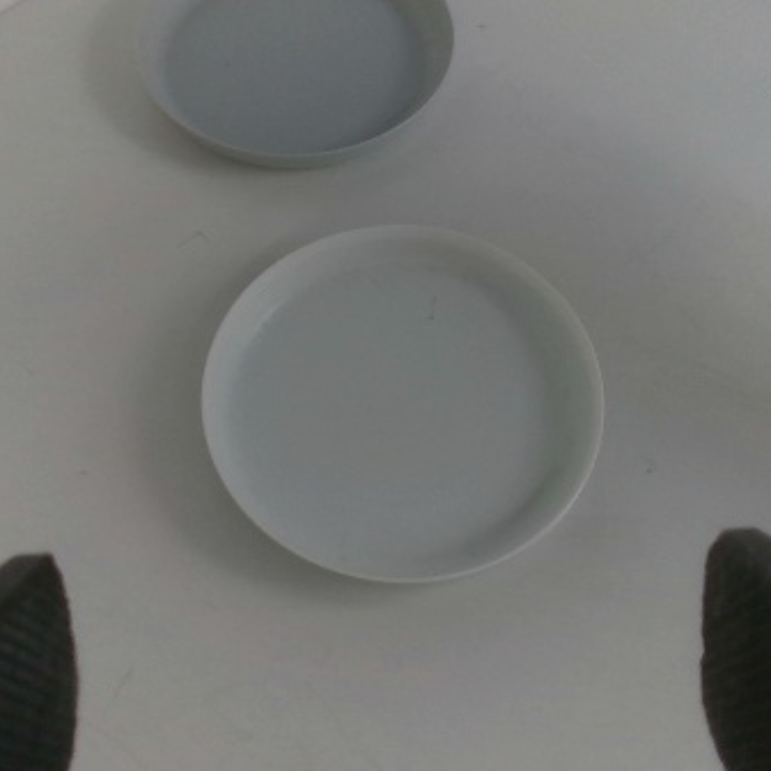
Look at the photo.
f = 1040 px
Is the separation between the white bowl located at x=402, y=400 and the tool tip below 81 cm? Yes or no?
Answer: Yes
